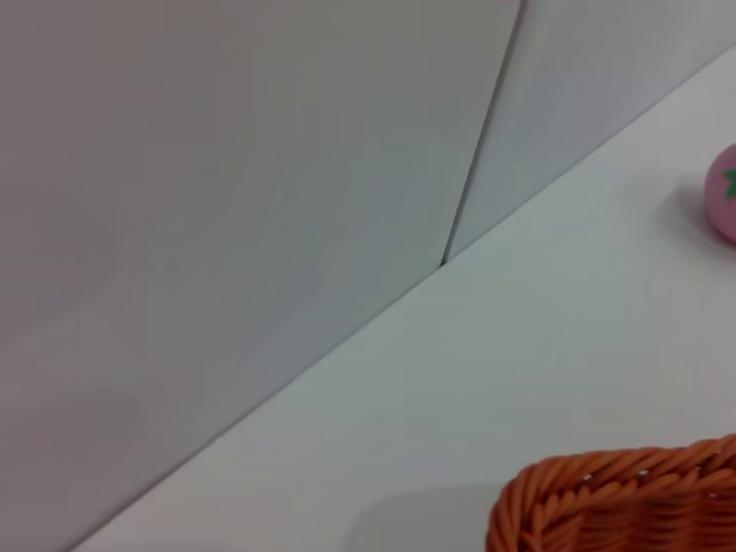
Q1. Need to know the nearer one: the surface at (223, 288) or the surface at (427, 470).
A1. the surface at (223, 288)

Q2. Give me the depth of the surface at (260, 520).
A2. 27.4 cm

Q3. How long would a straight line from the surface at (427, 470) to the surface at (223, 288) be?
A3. 12.8 cm

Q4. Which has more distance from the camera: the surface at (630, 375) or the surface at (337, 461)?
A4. the surface at (630, 375)

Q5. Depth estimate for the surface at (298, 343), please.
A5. 29.6 cm

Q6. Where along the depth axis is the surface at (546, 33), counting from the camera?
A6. 27.7 cm

